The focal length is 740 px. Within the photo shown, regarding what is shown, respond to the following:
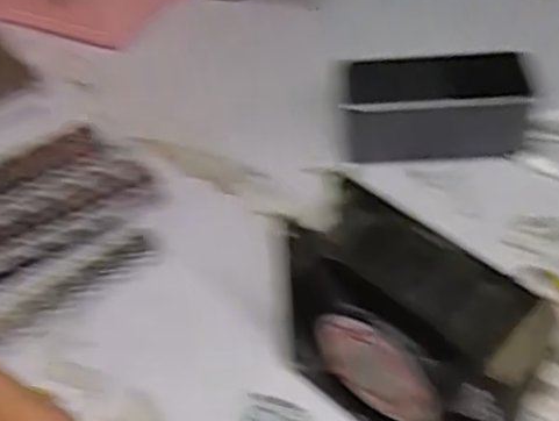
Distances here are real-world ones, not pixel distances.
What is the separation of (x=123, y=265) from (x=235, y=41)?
0.350 meters

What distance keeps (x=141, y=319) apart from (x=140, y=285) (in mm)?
25

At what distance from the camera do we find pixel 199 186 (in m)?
0.490

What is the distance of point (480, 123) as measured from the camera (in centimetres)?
47.2

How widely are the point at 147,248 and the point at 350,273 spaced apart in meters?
0.189

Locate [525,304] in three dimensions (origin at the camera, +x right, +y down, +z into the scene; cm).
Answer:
(9.3, 3.5, 27.3)

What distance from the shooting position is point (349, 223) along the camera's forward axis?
309 mm

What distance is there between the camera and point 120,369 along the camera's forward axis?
397 millimetres

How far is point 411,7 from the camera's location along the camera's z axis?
0.665 m

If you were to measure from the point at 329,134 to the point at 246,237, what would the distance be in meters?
0.097

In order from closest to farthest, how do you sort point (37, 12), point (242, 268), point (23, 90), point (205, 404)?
1. point (205, 404)
2. point (242, 268)
3. point (23, 90)
4. point (37, 12)

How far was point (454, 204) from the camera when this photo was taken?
0.474 metres

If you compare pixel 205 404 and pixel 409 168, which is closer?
pixel 205 404

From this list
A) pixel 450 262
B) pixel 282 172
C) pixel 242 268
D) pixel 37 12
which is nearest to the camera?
pixel 450 262

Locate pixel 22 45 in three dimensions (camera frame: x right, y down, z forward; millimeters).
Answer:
(-199, -128, 595)

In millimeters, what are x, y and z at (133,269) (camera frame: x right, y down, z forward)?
(-86, 35, 444)

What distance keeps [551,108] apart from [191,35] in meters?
0.381

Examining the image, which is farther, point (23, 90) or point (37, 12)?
point (37, 12)

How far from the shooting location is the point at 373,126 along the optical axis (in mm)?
477

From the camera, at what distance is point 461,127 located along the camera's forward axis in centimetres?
47.3

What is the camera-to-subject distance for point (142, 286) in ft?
1.435

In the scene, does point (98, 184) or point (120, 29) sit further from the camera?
point (120, 29)

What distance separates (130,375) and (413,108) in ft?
0.766
